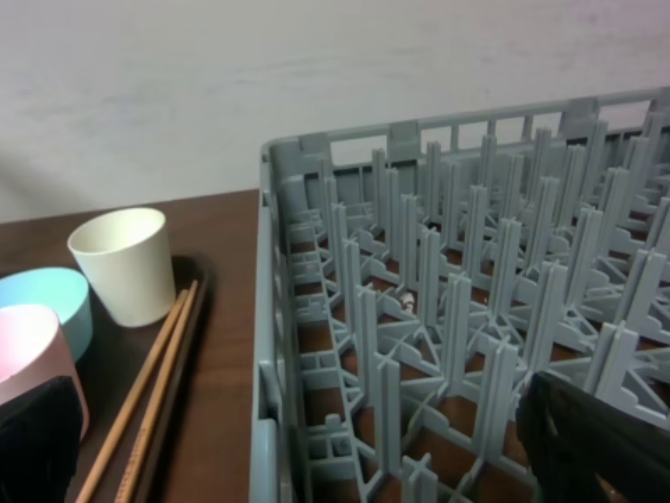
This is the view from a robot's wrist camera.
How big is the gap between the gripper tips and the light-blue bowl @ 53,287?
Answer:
35.7 cm
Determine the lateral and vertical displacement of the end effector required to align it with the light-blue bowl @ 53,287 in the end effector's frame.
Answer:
20.7 cm to the left, 11.9 cm down
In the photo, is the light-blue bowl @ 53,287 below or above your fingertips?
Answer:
above
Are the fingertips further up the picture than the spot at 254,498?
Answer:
yes
